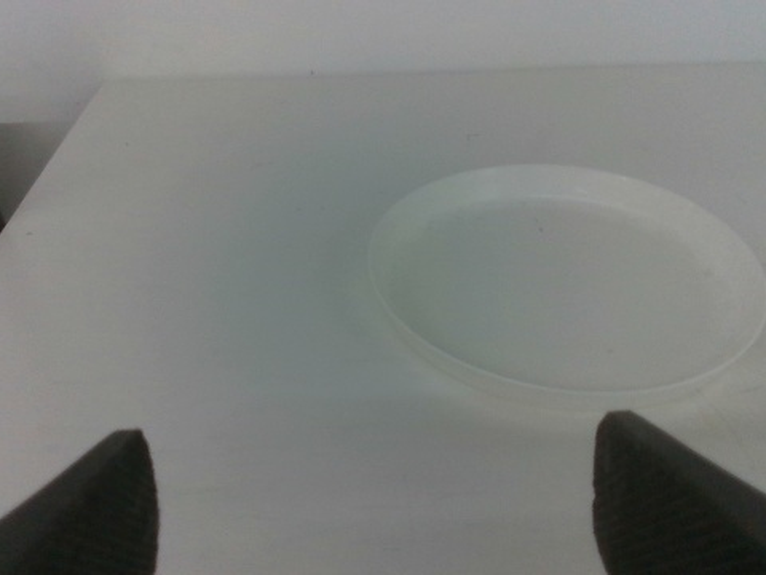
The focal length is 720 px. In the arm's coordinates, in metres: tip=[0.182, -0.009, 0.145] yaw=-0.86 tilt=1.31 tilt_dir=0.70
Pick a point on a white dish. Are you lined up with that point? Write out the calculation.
White dish: pixel (568, 288)
Where the gripper would land if it went straight down: below the image
Offset right in the image ~ 0.108 m
Offset up in the image ~ 0.217 m
Image right, in the arm's axes = (cos(yaw), sin(yaw)) = (cos(-0.86), sin(-0.86)) = (0.652, -0.758)
Image up, in the arm's axes = (-sin(yaw), cos(yaw)) = (0.758, 0.652)
Move = offset right * image right + offset up * image up = 0.108 * (0.652, -0.758) + 0.217 * (0.758, 0.652) = (0.235, 0.060) m
Target = tip + move = (0.182, -0.009) + (0.235, 0.060) = (0.417, 0.051) m
Length of the move = sqrt(0.235**2 + 0.060**2) = 0.243 m
Lined up (within 0.02 m)? 0.243 >= 0.02, so no
